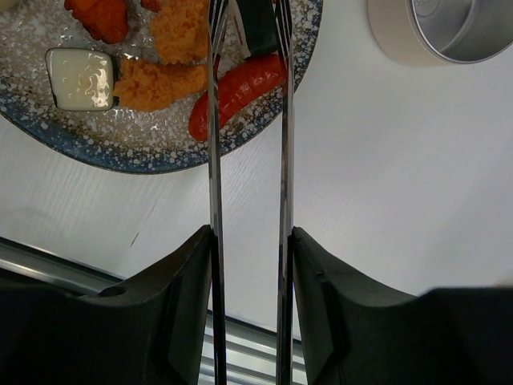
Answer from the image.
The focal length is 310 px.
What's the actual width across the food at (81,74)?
0.042 m.
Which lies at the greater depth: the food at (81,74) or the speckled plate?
The speckled plate.
